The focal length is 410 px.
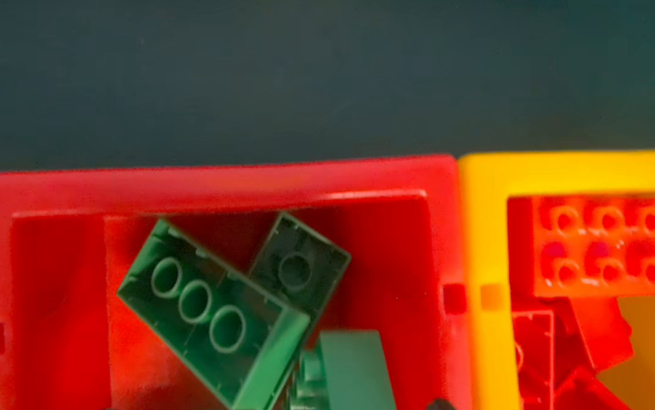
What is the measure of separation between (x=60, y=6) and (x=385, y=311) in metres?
0.169

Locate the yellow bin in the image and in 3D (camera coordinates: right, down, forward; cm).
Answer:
(654, 172), at (9.1, -1.0, 13.1)

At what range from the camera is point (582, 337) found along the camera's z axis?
178 mm

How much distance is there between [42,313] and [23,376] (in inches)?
0.60

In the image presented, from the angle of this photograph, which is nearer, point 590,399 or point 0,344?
point 0,344

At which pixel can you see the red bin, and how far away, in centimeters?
(212,180), 9.9 centimeters

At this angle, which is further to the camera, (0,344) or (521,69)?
(521,69)

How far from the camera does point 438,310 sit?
11.4cm

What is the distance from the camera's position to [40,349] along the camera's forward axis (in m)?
0.102

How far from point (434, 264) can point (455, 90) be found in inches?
4.45

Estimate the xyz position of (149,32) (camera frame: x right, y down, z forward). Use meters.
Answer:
(-0.076, -0.069, 0.163)

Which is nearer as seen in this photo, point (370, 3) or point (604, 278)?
point (604, 278)

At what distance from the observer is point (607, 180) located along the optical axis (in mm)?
127

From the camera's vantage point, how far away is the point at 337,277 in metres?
0.155

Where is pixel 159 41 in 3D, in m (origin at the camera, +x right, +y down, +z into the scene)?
(-0.072, -0.066, 0.164)

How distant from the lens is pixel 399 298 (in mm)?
131

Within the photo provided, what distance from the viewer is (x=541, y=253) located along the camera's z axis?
0.493 ft

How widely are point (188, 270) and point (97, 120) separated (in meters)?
0.074

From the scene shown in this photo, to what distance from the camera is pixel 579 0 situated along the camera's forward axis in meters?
0.217
